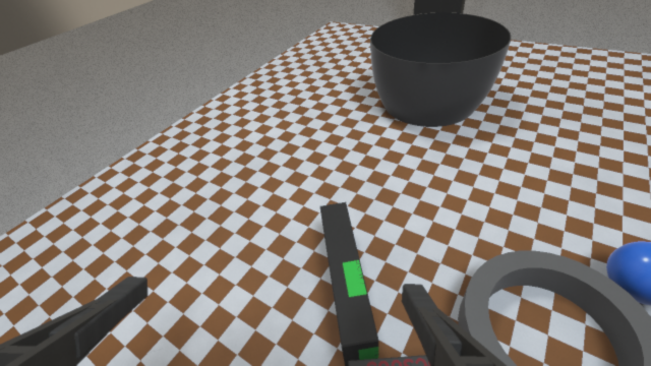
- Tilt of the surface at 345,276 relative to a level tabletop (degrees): 0 deg
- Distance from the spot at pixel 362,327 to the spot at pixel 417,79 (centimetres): 24.4 cm
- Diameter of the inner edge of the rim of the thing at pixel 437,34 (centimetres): 14.5 cm
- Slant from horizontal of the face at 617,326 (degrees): 90 deg
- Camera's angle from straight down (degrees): 46 deg
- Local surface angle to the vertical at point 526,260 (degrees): 90 deg
